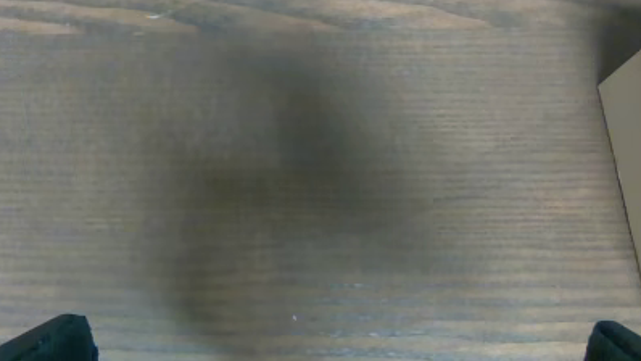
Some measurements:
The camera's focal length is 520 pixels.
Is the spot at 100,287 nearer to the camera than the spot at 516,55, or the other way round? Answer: the spot at 100,287
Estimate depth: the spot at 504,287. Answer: 24.9 centimeters
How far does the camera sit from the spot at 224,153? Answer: 26.2 centimeters
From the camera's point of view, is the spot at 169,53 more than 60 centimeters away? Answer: no
